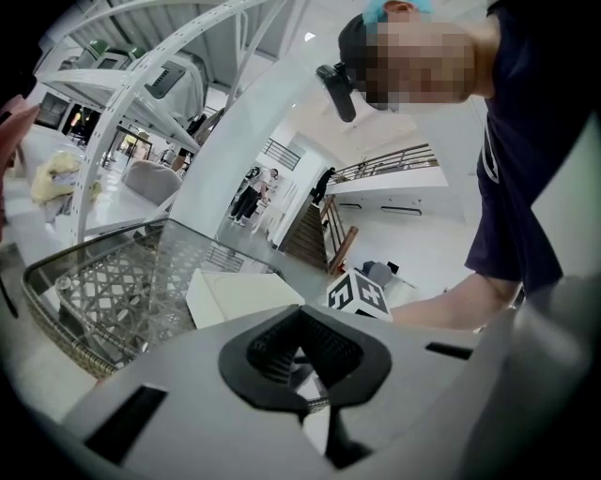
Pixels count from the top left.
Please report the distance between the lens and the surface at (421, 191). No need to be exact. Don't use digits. two hundred forty-one centimetres
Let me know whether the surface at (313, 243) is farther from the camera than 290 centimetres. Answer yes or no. yes
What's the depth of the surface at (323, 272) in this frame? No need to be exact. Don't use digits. three hundred forty-three centimetres
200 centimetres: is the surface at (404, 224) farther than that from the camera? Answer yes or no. yes
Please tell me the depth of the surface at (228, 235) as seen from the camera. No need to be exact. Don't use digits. two hundred thirty-seven centimetres
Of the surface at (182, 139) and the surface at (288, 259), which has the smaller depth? the surface at (182, 139)
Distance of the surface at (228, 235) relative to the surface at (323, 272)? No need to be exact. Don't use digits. two hundred thirty-two centimetres
